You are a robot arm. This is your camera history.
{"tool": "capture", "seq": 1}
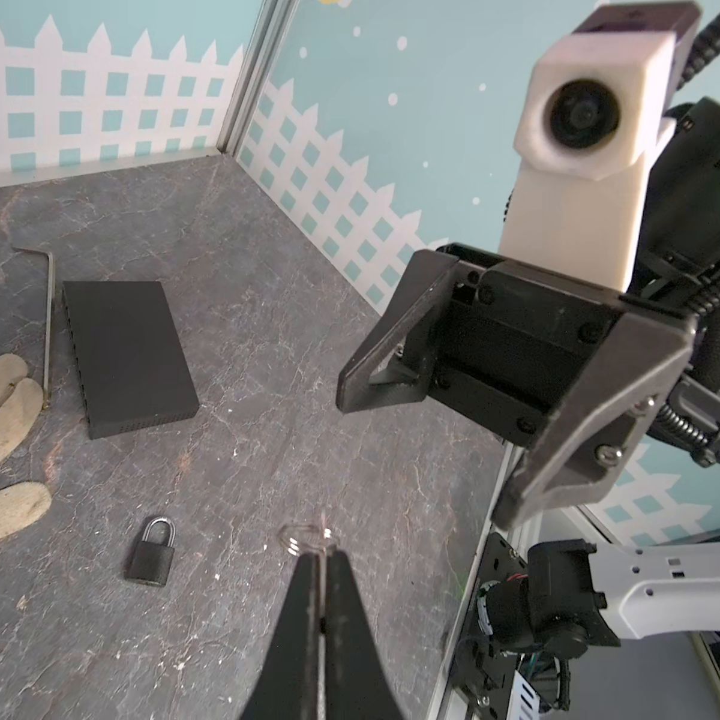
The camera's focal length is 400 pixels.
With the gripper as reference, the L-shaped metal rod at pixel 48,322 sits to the left.
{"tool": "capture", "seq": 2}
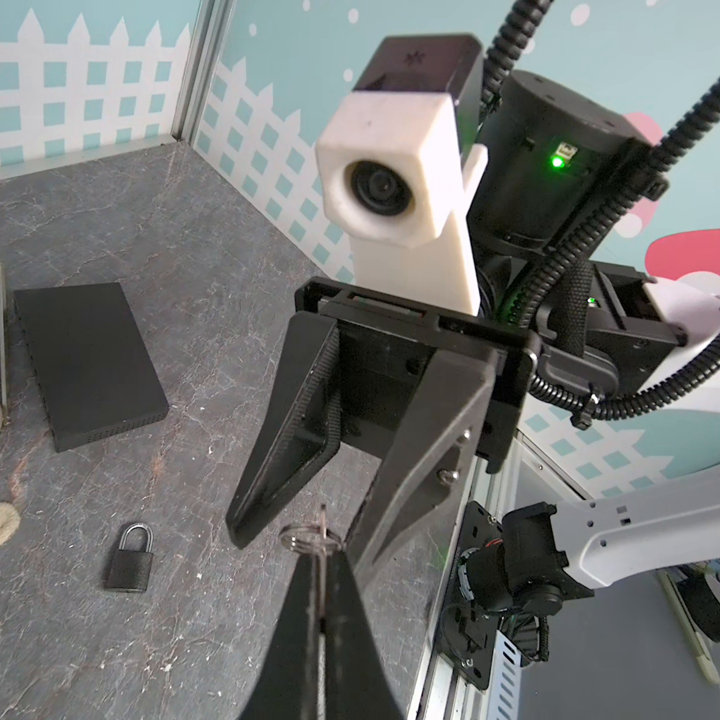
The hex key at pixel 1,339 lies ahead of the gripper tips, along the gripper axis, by 292 mm.
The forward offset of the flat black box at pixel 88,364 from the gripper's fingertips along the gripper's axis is 287 mm.
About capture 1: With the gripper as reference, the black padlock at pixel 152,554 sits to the left.
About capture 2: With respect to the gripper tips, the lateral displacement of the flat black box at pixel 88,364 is 222 mm to the left.
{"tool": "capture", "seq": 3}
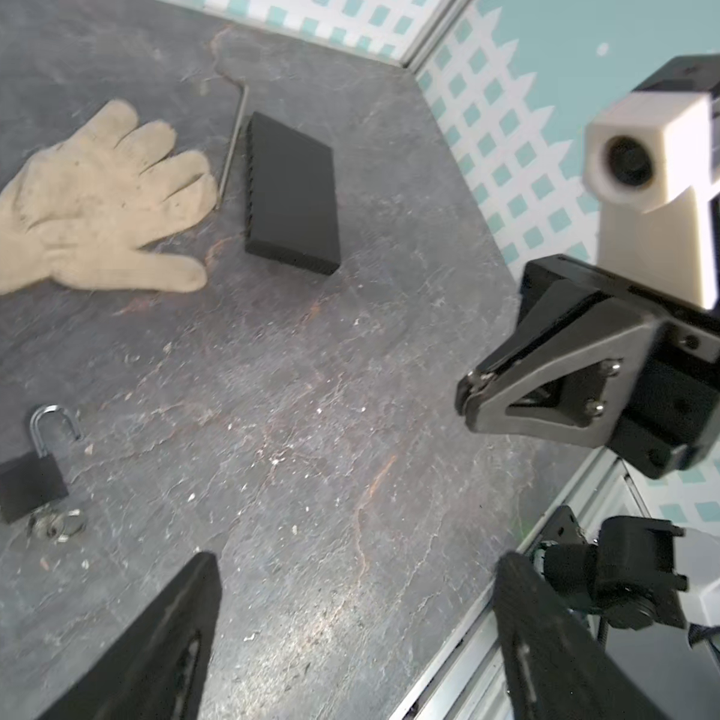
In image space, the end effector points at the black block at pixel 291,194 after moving up.
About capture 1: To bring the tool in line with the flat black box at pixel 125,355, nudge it left.
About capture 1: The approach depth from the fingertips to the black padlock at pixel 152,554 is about 171 mm.
